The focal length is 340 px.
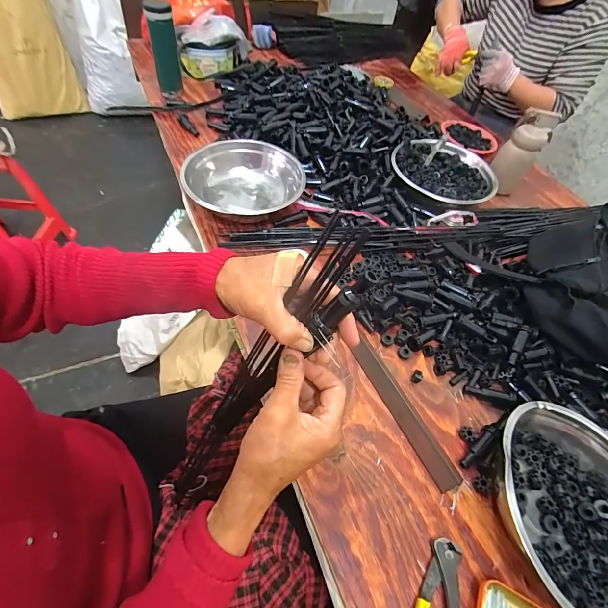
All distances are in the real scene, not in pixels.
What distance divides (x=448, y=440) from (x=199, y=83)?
1.069 meters

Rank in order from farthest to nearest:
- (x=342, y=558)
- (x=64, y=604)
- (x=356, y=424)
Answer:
(x=356, y=424) > (x=342, y=558) > (x=64, y=604)

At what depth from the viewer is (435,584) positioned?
35.0cm

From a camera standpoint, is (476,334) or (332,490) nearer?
(332,490)

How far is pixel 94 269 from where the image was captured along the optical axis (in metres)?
0.331

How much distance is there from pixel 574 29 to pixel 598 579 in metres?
1.354

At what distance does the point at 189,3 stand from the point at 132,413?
118.0cm

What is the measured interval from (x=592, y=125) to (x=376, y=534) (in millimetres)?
2036

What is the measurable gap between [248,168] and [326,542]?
2.168 feet

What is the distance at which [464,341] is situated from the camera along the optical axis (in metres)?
0.532

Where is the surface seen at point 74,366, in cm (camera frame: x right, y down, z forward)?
(-84.6, 23.1, 124.4)

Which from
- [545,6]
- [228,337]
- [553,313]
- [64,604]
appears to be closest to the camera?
[64,604]

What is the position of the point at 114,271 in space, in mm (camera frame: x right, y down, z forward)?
(-185, -31, 328)

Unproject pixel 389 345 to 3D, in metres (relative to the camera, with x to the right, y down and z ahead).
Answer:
(0.131, 0.063, 0.517)

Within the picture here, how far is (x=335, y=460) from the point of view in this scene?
415mm

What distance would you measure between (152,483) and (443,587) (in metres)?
0.423

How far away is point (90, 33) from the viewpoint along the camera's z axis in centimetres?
203.1

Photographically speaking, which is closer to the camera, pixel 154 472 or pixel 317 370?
pixel 317 370

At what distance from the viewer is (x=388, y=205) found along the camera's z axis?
0.685 metres

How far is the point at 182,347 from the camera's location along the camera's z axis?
39.26 inches

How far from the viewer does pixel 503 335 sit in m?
0.524

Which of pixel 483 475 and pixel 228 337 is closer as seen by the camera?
pixel 483 475

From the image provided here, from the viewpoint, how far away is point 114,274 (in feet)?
1.077
